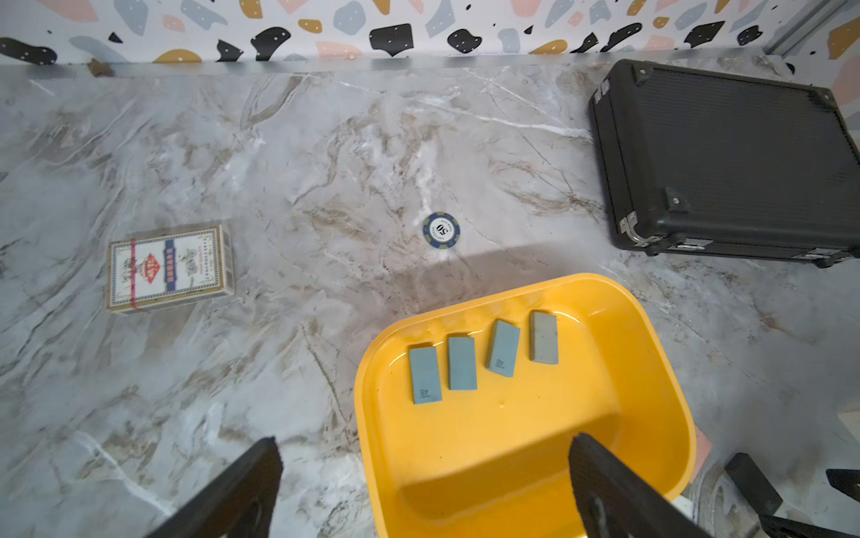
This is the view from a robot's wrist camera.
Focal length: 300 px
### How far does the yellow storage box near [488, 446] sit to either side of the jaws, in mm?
right: 56

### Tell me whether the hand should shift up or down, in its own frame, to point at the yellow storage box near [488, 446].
down

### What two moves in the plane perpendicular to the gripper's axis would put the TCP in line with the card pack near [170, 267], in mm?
left: 219 / down: 20

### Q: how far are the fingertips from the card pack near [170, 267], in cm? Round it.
28

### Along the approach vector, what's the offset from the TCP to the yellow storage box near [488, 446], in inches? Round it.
4

